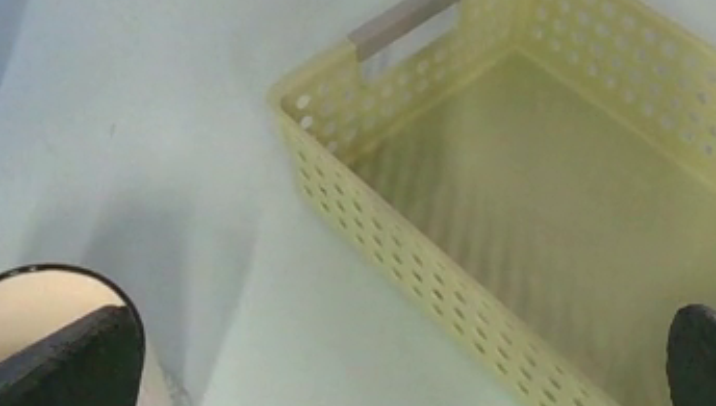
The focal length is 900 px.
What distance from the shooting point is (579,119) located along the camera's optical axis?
55.7 centimetres

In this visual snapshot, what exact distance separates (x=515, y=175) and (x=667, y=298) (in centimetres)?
11.4

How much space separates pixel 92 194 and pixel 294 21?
0.185 metres

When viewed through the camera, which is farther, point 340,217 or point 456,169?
point 456,169

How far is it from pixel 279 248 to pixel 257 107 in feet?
0.359

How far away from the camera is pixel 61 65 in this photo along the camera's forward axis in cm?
59.5

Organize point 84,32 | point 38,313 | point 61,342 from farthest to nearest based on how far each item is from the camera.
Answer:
1. point 84,32
2. point 38,313
3. point 61,342

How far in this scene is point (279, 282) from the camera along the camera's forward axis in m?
0.492

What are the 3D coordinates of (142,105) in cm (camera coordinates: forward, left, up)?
(57.4, 13.5, 6.2)

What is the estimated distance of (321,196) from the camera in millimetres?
489

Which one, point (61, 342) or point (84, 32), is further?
point (84, 32)

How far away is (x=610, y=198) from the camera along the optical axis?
520 millimetres

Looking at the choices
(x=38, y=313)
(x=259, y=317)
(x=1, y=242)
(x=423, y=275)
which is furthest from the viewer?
(x=1, y=242)

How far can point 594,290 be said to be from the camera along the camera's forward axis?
48.4cm

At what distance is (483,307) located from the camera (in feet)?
1.306

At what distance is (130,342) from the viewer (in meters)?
0.147

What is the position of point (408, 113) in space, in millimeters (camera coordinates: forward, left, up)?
(553, -32, 55)

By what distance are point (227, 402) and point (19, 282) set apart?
124mm

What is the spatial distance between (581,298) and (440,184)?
108mm

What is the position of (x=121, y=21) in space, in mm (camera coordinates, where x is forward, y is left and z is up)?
(620, 160, 123)

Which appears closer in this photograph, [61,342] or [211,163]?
[61,342]

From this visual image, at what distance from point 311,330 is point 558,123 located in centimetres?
20.7

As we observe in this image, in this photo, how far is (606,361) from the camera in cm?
45.9
